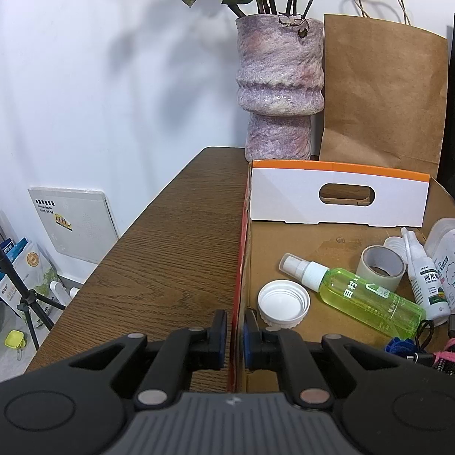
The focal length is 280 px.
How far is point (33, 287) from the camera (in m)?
1.009
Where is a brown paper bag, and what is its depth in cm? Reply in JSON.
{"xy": [381, 96], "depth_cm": 33.5}
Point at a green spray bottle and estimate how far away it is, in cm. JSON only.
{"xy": [366, 295], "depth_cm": 19.6}
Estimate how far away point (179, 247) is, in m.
0.298
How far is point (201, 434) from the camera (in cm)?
4.6
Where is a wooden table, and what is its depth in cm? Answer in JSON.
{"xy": [169, 252], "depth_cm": 29.3}
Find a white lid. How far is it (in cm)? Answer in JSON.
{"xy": [283, 302], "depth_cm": 21.5}
